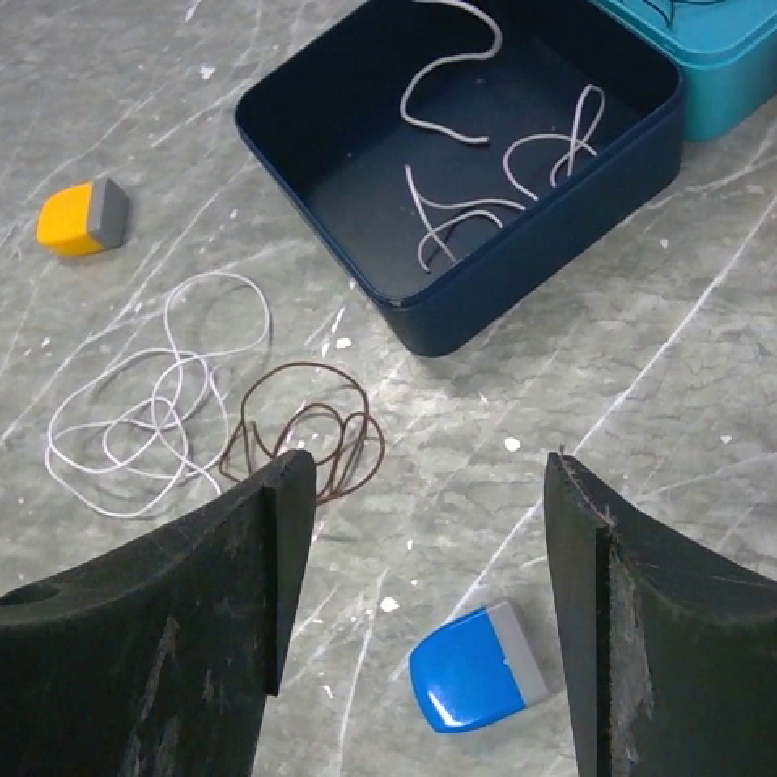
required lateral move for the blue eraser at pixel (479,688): right
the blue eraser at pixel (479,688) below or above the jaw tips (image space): below
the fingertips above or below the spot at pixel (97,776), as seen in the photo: above
